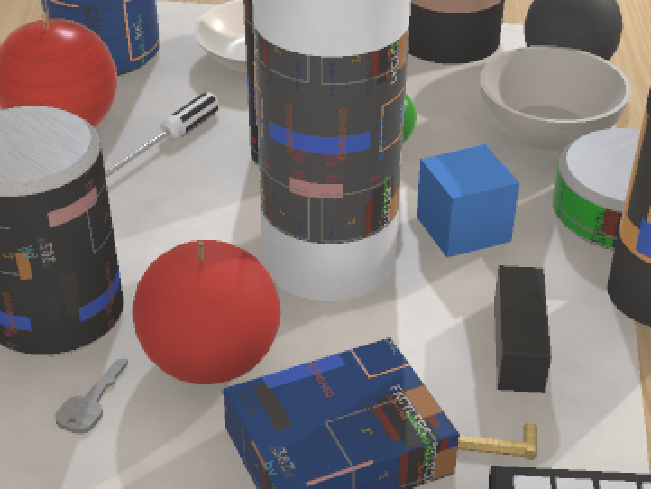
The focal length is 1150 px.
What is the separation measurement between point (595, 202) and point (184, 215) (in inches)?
9.45

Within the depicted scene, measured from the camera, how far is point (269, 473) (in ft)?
1.634

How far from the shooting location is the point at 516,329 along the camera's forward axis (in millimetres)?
575

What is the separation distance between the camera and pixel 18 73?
2.324 ft

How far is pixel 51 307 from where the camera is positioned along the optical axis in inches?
22.50

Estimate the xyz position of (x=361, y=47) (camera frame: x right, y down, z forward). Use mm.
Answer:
(17, -91, 539)

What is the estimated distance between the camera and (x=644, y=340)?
1.998ft

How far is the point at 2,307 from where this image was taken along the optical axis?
0.574m

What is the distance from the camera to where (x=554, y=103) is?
30.85 inches

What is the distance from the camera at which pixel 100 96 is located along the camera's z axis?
72.7 centimetres

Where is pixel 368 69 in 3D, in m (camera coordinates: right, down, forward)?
(0.020, -0.082, 0.548)
